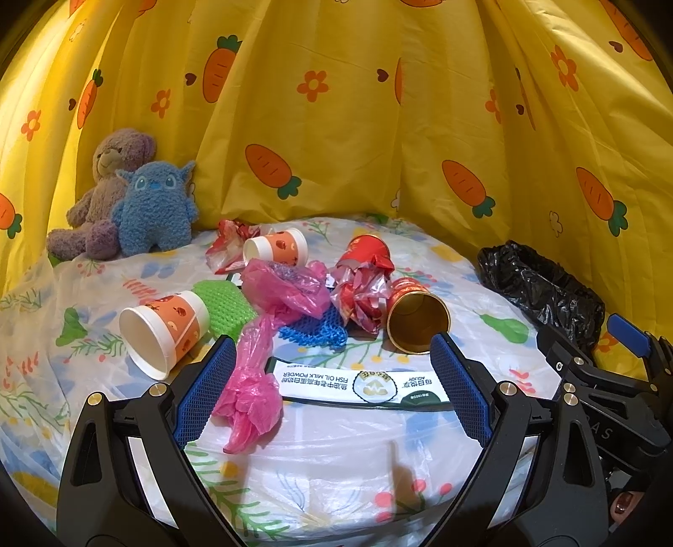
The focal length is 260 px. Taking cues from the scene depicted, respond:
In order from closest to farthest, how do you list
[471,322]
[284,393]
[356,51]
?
[284,393]
[471,322]
[356,51]

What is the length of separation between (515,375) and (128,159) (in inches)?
32.87

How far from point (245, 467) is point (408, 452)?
4.66 inches

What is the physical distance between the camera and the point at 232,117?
16.35 inches

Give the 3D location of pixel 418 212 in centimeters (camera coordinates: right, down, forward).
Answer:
(22.8, -14.8, 64.9)

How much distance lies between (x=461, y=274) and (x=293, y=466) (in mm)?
449

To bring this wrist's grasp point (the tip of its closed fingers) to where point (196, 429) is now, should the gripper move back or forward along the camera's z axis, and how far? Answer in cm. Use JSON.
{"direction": "back", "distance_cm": 6.4}

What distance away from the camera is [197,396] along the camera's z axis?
0.072m

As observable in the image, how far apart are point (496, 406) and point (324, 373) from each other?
165 millimetres

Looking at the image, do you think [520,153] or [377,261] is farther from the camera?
[520,153]

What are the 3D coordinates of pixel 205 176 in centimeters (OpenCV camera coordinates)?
(-27.2, -19.5, 47.2)

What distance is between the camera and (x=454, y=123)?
0.489 m

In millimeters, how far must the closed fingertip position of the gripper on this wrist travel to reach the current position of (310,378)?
95

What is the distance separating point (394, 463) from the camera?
0.465 ft

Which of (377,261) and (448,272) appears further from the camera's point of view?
(448,272)

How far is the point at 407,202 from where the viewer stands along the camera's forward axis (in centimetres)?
64.3

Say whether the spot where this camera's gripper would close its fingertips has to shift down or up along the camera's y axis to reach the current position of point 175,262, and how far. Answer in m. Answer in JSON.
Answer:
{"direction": "up", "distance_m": 0.045}

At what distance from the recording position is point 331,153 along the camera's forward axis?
53.9cm

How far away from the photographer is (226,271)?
0.389m

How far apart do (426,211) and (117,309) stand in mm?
694

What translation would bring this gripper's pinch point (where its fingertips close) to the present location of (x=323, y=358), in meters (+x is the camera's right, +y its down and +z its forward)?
(-0.010, 0.055, 0.113)

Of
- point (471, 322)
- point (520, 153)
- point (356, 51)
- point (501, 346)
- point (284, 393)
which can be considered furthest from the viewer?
point (520, 153)

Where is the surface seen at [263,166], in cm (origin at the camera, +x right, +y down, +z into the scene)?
(-16.8, -24.3, 56.5)

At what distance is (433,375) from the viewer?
0.213 m

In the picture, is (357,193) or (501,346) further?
(357,193)

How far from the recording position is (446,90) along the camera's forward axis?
45.7cm

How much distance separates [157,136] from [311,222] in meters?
0.491
